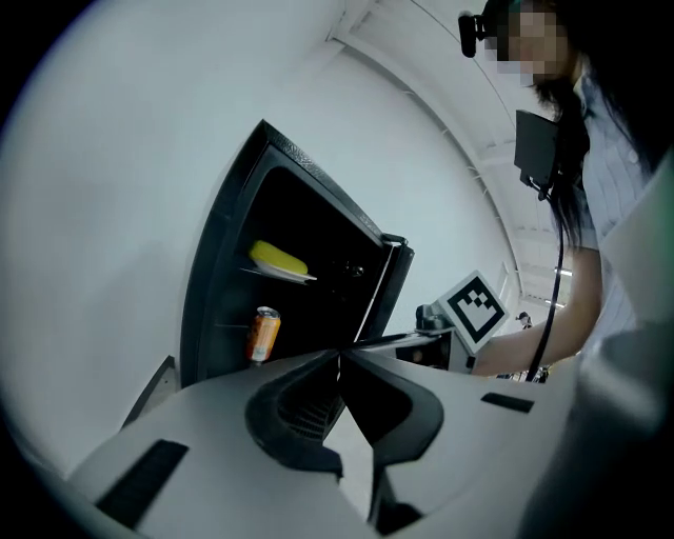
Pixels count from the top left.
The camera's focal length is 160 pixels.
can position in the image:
(x=261, y=333)
